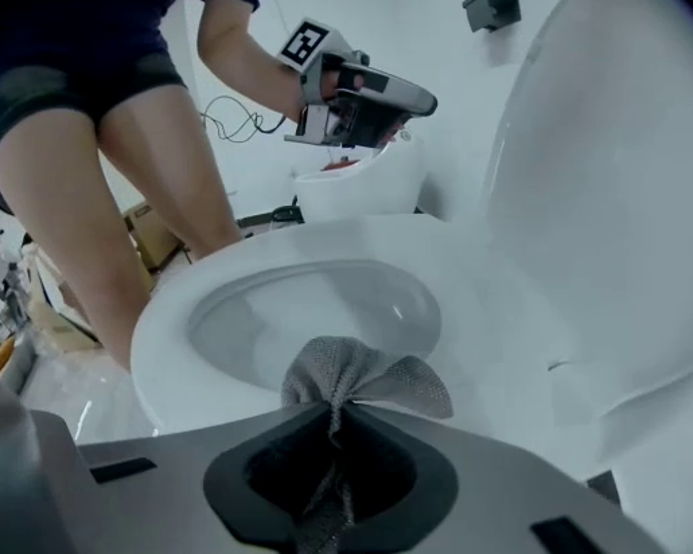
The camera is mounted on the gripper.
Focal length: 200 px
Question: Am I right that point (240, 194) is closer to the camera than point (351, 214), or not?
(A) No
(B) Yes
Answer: (A)

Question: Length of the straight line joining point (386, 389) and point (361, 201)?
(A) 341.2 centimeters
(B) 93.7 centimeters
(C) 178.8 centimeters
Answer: (B)

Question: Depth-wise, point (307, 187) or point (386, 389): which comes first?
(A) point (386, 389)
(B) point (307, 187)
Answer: (A)

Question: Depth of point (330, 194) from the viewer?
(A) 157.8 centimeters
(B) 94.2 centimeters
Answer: (B)

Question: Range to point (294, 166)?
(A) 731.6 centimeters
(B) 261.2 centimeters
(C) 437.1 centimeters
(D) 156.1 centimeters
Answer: (D)

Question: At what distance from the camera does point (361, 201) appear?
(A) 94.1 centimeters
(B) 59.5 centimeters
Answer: (A)

